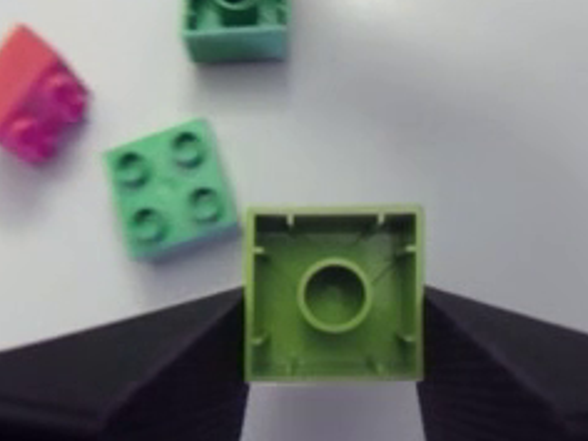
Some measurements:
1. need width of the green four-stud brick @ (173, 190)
Maybe 0.032 metres.
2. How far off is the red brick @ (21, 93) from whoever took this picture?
It's 0.138 metres away.
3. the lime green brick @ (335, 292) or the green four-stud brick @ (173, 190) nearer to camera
The lime green brick.
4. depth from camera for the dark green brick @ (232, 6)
The dark green brick @ (232, 6) sits about 0.161 metres away.
